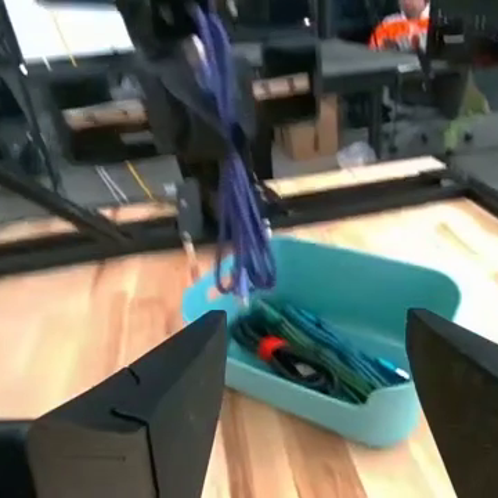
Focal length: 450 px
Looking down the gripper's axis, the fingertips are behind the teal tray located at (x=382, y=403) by 5.3 inches.
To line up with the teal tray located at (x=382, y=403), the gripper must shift right.
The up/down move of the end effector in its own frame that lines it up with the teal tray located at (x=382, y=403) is 5.3 inches down.
